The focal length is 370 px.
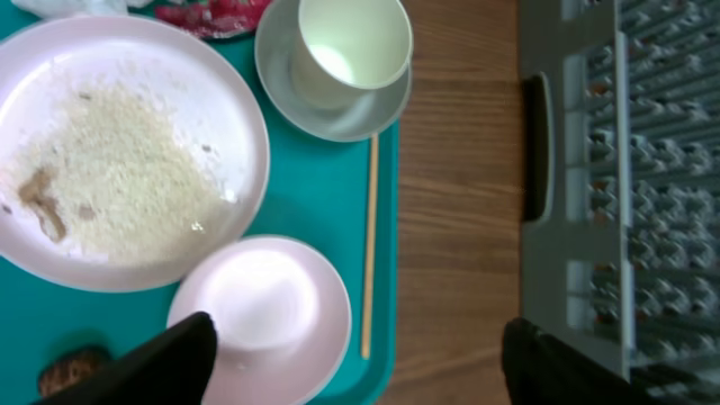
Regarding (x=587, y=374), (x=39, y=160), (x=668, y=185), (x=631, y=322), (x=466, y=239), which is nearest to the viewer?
(x=587, y=374)

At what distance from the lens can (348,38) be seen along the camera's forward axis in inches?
9.26

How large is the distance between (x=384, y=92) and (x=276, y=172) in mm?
108

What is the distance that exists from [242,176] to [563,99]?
299mm

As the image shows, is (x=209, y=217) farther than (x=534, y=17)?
No

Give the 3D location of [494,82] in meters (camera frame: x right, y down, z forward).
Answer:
(0.138, -0.126, 0.379)

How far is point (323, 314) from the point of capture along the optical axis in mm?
279

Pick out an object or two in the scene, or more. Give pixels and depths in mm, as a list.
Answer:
- cup (351,41): 236 mm
- stick (370,243): 318 mm
- bowl (286,107): 260 mm
- large plate (219,101): 274 mm
- small plate (264,315): 274 mm

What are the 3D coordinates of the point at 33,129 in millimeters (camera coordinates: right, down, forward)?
(-215, -48, 236)

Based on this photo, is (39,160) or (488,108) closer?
(39,160)

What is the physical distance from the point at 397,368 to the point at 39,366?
0.264m

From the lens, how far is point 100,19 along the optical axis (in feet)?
0.789

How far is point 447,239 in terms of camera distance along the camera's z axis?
0.351 meters

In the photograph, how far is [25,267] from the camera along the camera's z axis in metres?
0.224

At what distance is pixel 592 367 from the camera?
2.63 inches

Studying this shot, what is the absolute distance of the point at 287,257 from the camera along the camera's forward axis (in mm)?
264

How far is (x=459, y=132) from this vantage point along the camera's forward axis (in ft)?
1.185

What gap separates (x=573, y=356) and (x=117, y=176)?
0.923ft
